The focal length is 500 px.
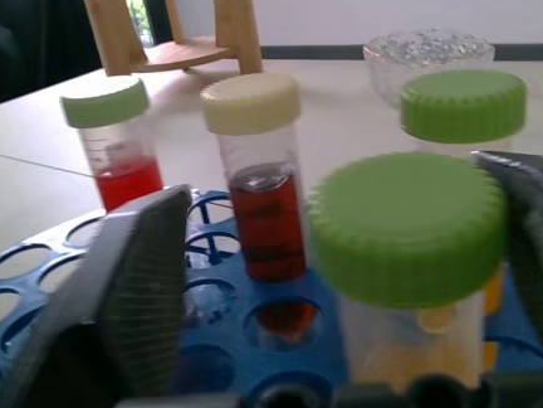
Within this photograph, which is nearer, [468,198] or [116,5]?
[468,198]

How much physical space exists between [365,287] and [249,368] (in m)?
0.076

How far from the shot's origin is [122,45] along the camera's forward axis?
623 millimetres

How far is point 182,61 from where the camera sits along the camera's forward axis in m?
0.603

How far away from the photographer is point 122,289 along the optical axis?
7.1 centimetres

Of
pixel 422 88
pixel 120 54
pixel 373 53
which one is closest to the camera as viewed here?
pixel 422 88

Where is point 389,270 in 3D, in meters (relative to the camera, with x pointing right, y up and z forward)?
(0.019, -0.011, 0.082)

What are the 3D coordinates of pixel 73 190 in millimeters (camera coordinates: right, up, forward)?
(-164, 11, 406)

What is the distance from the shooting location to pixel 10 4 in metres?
0.958

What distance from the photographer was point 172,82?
27.61 inches

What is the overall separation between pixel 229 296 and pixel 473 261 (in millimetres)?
121

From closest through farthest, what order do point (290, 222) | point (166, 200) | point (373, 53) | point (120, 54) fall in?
point (166, 200) → point (290, 222) → point (373, 53) → point (120, 54)

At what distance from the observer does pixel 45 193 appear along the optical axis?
1.332 ft

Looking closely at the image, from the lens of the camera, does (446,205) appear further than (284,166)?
No

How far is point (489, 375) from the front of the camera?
0.056m

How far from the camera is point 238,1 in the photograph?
600 millimetres

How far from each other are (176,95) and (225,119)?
49.8 cm

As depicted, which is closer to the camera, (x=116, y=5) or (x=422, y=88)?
(x=422, y=88)

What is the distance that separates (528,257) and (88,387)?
0.068m

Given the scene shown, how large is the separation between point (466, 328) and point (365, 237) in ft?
0.099

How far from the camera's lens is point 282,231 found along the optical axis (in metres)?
0.184

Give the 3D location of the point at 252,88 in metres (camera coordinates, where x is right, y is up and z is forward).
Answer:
(-0.007, 0.040, 0.171)

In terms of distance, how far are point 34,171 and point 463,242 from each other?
45.1 cm
